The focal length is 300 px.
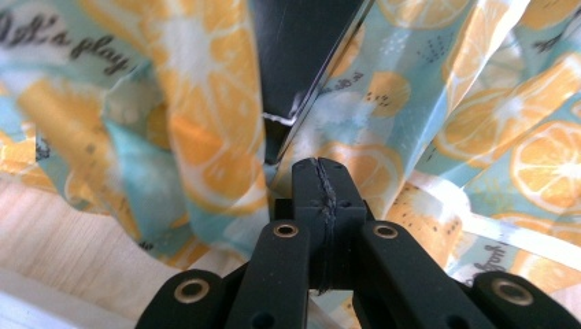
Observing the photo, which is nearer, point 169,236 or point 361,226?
point 361,226

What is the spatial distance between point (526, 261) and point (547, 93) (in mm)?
72

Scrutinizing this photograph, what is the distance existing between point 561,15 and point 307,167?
12.0cm

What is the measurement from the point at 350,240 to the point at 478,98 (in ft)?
0.285

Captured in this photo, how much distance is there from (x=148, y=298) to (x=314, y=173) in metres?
0.081

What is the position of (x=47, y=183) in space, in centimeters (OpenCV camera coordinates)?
(-9.5, 0.7, 11.5)

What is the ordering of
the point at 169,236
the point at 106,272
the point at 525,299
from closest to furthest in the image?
the point at 525,299 → the point at 169,236 → the point at 106,272

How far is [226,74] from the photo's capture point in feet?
0.242

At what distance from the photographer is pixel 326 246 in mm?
78

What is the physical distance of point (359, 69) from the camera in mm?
129

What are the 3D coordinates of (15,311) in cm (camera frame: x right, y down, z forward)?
(-9.9, 5.3, 10.7)

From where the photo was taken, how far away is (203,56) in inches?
2.83

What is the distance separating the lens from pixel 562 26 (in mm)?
117

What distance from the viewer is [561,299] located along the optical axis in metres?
0.126

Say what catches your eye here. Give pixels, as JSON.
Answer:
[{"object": "black box", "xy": [302, 55]}]

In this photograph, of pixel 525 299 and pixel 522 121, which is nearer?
pixel 525 299

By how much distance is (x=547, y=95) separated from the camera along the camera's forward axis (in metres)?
0.109

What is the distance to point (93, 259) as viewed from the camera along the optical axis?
0.115 meters
